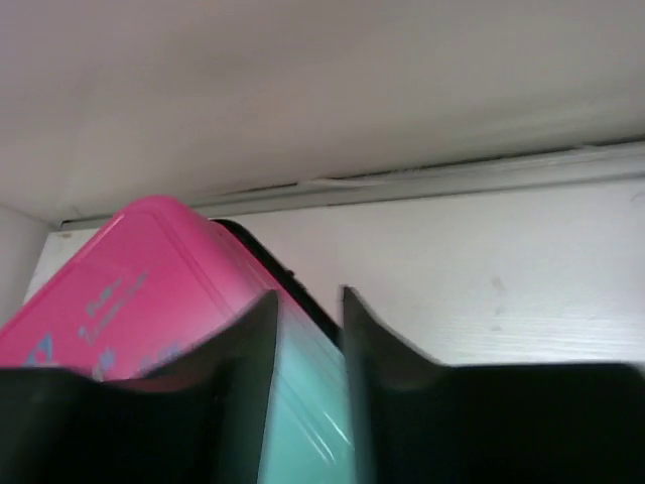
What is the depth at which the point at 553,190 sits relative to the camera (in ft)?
1.588

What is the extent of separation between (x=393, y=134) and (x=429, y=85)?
0.088 metres

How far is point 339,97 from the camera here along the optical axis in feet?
1.474

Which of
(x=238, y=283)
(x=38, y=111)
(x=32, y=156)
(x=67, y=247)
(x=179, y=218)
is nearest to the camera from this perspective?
(x=238, y=283)

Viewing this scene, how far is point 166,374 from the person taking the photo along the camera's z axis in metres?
0.073

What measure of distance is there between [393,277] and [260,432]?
42.3cm

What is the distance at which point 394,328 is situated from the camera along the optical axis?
19.04 inches

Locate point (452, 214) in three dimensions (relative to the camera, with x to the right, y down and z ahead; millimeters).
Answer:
(166, -40, 517)

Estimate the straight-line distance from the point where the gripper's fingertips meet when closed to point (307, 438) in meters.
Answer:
0.141

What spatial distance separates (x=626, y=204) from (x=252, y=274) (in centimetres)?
42.7

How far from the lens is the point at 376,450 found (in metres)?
0.060

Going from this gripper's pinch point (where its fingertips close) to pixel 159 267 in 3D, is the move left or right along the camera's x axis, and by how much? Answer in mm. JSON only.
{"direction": "left", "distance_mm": 139}

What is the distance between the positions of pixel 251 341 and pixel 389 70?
38.3 cm

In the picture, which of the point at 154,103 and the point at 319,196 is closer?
the point at 154,103

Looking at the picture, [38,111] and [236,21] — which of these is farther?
[38,111]

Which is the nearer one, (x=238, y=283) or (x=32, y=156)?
(x=238, y=283)

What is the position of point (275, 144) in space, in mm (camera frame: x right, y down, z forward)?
(-66, -136, 538)

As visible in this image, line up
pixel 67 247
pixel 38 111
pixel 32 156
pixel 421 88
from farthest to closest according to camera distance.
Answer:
pixel 67 247
pixel 32 156
pixel 38 111
pixel 421 88

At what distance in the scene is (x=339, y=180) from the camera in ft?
1.995

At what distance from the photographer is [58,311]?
0.366m

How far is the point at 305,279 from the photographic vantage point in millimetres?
555

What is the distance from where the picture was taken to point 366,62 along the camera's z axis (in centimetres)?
40.1

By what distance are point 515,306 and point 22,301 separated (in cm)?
87.4

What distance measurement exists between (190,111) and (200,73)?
6.8 centimetres

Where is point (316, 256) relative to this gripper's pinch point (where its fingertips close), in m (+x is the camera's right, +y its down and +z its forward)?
(-0.005, -0.003, 0.415)

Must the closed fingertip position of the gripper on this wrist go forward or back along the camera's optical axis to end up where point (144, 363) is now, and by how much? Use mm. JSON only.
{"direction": "forward", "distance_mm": 163}

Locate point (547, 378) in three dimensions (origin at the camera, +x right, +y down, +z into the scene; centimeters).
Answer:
(1.9, 1.1, 3.3)
